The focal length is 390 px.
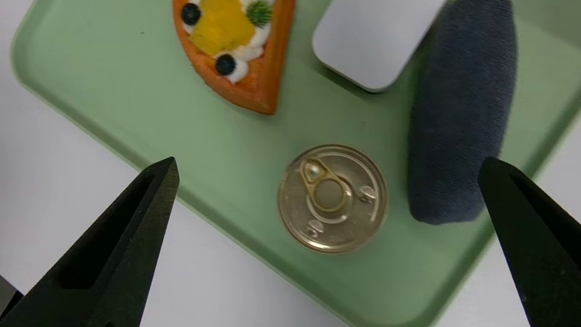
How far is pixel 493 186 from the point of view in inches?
4.26

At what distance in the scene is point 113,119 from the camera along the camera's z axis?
307 millimetres

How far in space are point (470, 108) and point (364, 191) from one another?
0.07 m

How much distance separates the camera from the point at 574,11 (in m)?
0.25

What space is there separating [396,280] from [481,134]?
0.11 meters

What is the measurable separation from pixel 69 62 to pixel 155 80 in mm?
78

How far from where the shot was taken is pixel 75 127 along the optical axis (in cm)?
31.6

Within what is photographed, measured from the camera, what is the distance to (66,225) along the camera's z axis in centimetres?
30.8

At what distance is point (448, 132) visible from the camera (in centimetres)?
21.1

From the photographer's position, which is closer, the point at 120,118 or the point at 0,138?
the point at 120,118

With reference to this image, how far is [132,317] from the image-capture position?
8.4cm

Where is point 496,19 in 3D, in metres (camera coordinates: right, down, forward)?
(0.106, -0.074, 0.205)

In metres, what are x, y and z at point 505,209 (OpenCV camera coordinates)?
(0.056, 0.012, 0.101)

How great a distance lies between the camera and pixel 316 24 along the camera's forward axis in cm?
28.3

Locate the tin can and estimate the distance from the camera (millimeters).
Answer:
(332, 198), 234 millimeters

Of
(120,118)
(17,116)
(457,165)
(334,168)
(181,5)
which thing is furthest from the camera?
(17,116)

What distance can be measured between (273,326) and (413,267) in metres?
0.10

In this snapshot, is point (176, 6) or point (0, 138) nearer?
point (176, 6)
